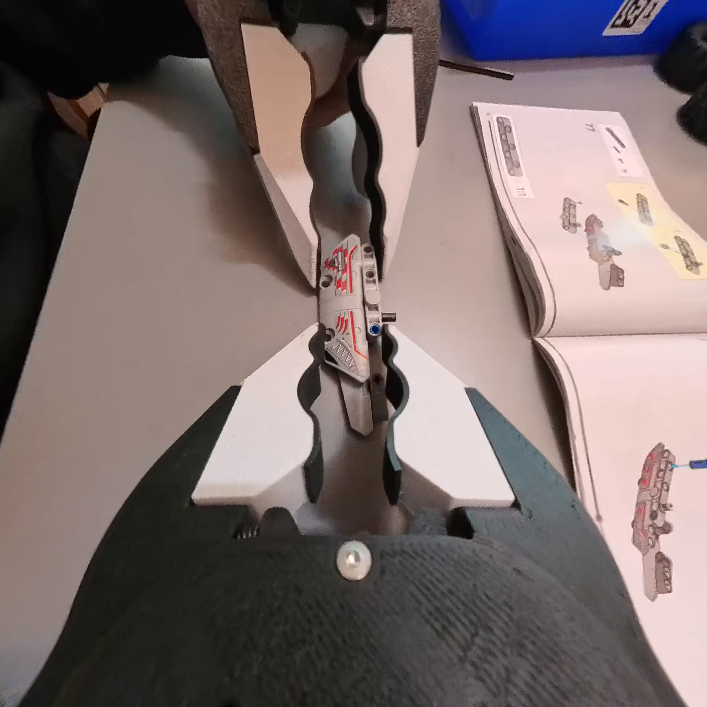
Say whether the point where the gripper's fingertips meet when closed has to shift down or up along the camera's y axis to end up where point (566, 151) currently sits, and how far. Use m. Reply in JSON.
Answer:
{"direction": "up", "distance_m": 0.137}

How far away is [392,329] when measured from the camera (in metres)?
0.13

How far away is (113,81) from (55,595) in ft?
1.01

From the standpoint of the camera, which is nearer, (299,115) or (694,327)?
(299,115)

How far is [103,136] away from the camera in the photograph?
19.4cm

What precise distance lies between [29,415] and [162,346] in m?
0.06

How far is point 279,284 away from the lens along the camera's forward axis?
0.17 metres

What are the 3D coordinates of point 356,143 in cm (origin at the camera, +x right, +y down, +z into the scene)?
(0.2, -12.1, 17.1)

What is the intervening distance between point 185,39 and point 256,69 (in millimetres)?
129

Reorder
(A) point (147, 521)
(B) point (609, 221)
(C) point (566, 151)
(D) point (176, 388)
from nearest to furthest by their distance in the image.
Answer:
1. (A) point (147, 521)
2. (D) point (176, 388)
3. (B) point (609, 221)
4. (C) point (566, 151)

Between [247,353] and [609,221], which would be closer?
[247,353]

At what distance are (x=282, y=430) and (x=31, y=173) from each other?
0.22 m

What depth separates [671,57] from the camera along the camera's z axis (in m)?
0.26

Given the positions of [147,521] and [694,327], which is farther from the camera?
[694,327]

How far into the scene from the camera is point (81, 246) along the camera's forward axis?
0.17 meters

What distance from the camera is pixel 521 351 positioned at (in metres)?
0.17

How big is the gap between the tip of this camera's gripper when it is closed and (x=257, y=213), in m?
0.10

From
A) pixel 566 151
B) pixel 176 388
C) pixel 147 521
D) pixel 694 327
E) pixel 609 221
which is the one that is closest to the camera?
pixel 147 521

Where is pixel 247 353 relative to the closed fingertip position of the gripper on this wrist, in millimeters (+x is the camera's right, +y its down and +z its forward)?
(-56, 15, 3)

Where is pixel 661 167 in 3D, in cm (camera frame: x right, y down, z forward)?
(23.6, -14.3, 22.8)

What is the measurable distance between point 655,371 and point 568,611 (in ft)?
0.56

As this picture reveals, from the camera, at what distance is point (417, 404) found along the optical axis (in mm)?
87

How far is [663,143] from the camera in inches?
9.34

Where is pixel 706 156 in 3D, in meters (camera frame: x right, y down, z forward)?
(0.281, -0.157, 0.236)

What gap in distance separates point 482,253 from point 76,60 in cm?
28.8

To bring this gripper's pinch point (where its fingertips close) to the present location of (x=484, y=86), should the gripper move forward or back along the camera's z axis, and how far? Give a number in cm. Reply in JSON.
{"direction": "forward", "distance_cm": 9.0}

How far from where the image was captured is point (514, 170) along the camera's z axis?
21.1 centimetres
